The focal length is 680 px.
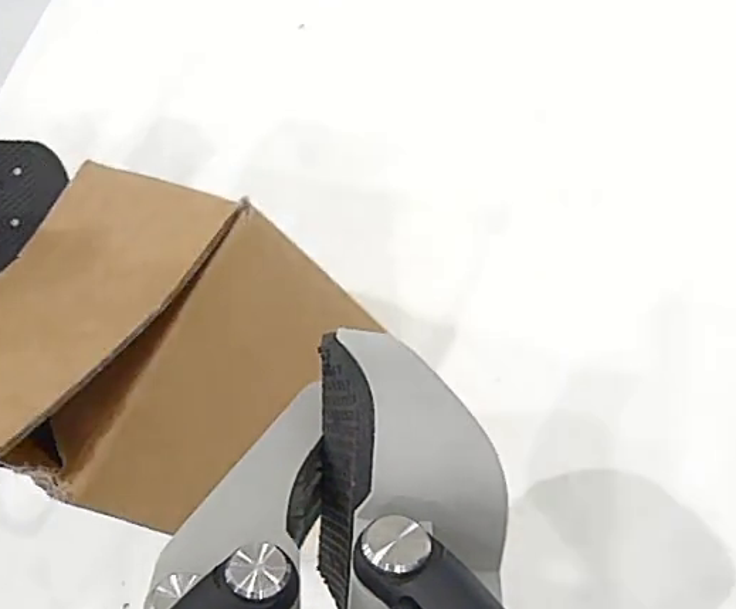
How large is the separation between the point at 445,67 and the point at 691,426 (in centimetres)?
15.2

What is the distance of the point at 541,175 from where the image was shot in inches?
8.15

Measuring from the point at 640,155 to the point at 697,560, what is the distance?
0.108m

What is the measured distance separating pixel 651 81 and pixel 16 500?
0.958 ft

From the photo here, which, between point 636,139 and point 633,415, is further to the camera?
point 636,139

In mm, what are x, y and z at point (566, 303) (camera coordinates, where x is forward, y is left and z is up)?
(185, -52, 0)

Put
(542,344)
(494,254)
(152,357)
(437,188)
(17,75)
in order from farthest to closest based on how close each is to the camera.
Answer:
(17,75) → (437,188) → (494,254) → (542,344) → (152,357)

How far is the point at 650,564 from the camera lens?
5.78 inches

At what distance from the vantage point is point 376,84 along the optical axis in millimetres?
264

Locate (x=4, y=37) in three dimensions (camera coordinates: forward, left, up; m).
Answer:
(2.097, 1.124, 0.810)

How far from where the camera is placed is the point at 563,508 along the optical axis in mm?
162

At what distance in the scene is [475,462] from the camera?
0.313 feet

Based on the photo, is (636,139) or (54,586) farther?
(54,586)

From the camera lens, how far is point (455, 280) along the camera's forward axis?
208 mm

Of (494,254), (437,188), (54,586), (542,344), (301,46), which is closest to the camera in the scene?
(542,344)

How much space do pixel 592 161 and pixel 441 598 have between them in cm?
15.4

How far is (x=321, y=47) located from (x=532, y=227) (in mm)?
142

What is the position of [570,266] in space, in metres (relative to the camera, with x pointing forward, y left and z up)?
(0.189, -0.054, 0.010)

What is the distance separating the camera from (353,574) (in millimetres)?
80

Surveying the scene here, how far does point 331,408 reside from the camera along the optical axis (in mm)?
110

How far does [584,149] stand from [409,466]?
0.460 feet

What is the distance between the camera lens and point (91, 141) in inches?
14.68

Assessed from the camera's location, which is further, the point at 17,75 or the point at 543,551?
the point at 17,75
